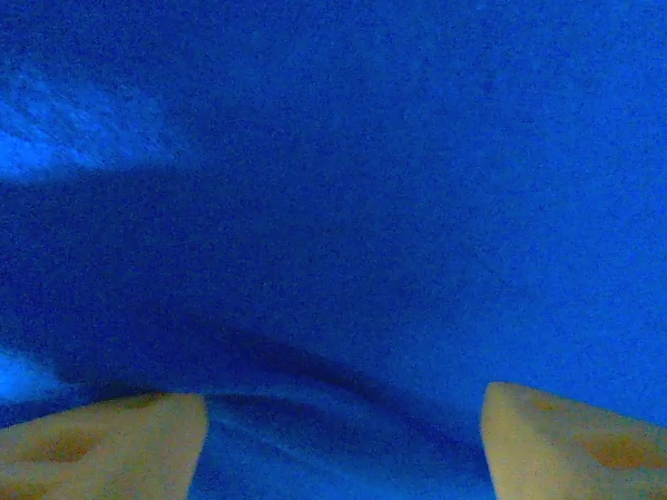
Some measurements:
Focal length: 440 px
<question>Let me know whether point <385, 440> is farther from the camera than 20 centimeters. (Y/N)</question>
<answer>N</answer>
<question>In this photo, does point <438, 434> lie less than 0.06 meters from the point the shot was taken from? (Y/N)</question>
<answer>N</answer>
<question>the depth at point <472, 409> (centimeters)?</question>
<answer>roughly 12 centimeters</answer>
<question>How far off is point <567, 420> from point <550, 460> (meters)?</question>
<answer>roughly 0.01 meters</answer>
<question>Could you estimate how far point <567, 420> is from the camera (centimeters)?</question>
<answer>roughly 7 centimeters</answer>
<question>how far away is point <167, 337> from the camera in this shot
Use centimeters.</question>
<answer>roughly 8 centimeters</answer>
